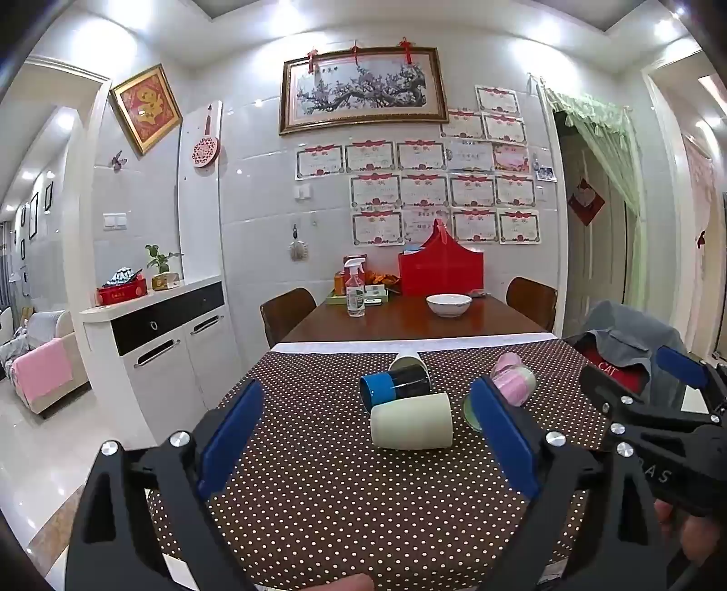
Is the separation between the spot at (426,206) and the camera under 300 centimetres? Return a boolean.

True

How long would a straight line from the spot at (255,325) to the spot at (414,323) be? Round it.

114 centimetres

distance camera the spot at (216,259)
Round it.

157 centimetres

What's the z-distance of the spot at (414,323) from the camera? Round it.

92 centimetres

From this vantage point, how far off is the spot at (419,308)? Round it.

111 centimetres

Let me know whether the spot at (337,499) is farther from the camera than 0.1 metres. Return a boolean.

True

